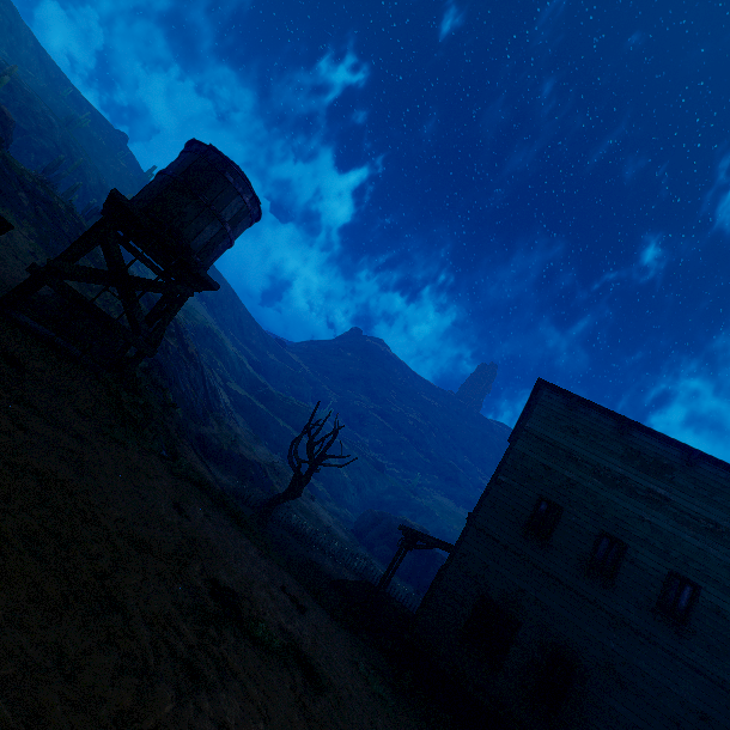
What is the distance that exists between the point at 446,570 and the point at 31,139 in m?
57.5

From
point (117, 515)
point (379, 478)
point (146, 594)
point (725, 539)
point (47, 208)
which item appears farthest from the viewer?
point (379, 478)

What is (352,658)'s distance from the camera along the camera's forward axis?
8.37 m

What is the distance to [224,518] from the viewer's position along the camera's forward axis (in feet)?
30.6

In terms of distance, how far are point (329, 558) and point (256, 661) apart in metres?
19.4

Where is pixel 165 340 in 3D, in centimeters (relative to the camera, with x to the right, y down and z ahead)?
(-1369, -165, 2628)

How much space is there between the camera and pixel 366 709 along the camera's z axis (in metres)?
6.27

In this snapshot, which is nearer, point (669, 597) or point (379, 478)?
point (669, 597)

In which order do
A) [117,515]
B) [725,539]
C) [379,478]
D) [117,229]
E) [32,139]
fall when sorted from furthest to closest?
[379,478] → [32,139] → [725,539] → [117,229] → [117,515]

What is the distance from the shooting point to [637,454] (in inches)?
523

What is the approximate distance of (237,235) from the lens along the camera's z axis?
11.2 m

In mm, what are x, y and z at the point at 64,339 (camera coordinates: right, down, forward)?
(-8617, -721, 10946)

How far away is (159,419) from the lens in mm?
10566

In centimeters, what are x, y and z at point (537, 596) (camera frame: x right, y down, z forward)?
(543, 730, 1193)

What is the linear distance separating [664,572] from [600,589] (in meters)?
1.99

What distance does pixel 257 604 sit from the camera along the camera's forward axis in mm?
6008

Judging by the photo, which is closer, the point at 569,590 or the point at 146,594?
the point at 146,594

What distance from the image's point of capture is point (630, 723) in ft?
33.7

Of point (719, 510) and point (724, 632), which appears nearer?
point (724, 632)

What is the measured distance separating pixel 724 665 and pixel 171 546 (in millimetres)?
14824

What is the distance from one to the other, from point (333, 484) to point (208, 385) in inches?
1252

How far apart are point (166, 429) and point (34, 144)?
4991 centimetres

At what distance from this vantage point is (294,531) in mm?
20756
